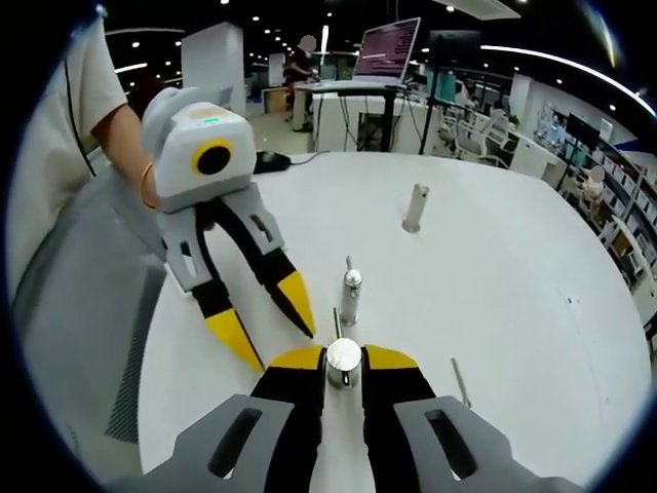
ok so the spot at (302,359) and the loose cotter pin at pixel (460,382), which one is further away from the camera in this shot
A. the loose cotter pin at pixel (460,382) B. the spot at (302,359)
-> A.
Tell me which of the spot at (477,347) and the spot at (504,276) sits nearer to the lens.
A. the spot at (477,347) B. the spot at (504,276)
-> A.
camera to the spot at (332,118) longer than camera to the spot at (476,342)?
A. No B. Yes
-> B.
